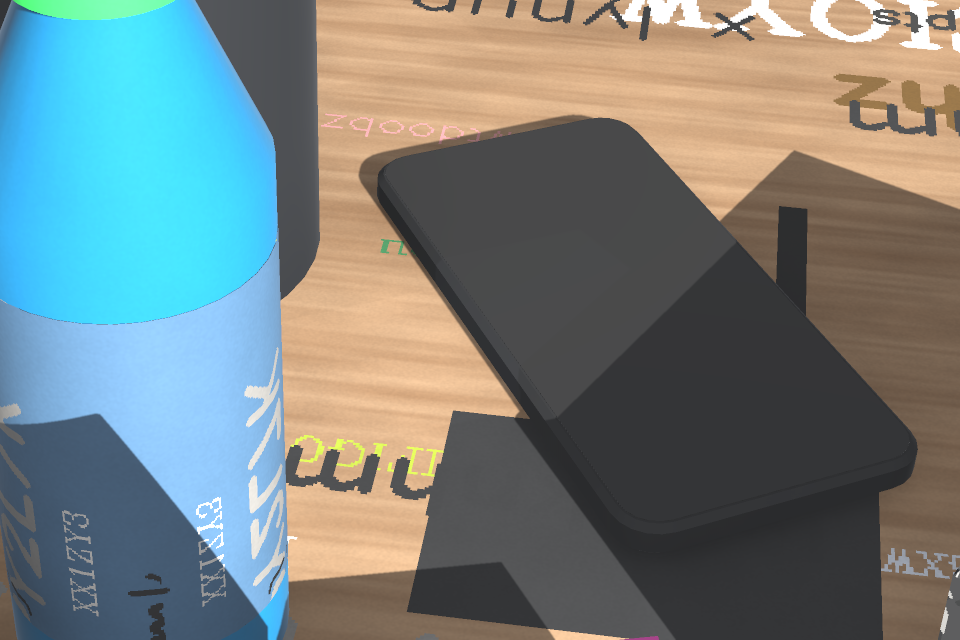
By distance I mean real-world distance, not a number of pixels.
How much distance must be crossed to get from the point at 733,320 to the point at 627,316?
0.02 metres

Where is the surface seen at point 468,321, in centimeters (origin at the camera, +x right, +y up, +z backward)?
(-0.3, 0.0, -47.5)

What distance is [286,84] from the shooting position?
1.494 ft

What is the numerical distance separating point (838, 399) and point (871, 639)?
0.210ft

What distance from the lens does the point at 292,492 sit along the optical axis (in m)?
0.43

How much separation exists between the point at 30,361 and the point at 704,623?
0.477 feet

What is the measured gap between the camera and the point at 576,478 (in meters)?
0.43

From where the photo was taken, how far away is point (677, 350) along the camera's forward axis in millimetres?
462

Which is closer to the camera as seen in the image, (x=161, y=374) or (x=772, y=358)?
(x=161, y=374)

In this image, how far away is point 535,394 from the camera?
44.9 cm

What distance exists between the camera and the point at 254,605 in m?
0.38

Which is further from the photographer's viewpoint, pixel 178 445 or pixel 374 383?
pixel 374 383

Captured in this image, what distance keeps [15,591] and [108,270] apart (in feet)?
0.28

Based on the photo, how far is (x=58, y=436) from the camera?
34.4 cm

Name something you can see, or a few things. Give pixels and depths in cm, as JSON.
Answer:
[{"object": "phone", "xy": [642, 335], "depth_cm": 46.6}]

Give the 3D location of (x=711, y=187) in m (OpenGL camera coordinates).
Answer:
(0.059, 0.034, -0.531)

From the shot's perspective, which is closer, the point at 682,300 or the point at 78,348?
the point at 78,348

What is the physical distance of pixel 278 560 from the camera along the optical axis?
15.14 inches
